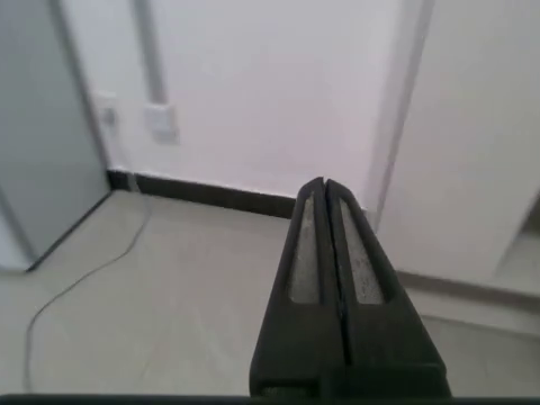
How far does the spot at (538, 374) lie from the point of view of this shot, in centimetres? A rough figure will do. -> 61
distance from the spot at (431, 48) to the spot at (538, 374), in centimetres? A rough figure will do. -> 60
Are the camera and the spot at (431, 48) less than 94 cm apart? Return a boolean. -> True
